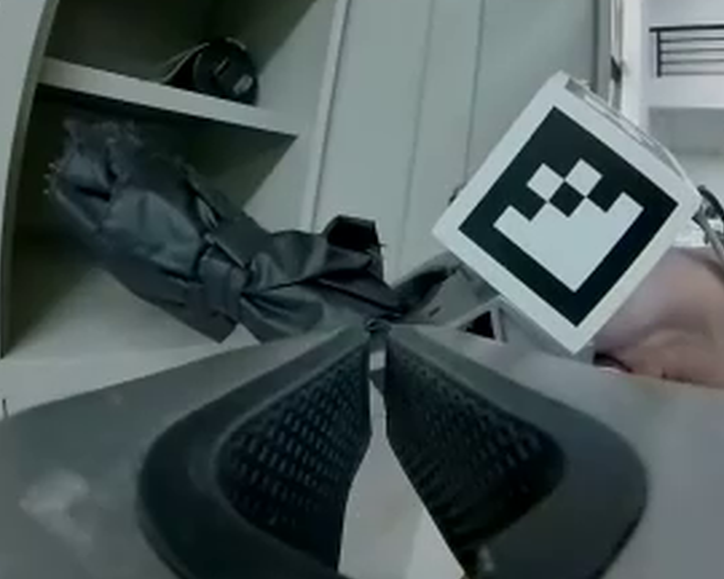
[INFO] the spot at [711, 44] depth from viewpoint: 396.3 centimetres
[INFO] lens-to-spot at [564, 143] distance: 11.3 centimetres
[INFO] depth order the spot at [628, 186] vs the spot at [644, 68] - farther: The spot at [644, 68]
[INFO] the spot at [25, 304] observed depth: 31.3 centimetres
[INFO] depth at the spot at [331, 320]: 20.2 centimetres
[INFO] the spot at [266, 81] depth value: 44.9 centimetres
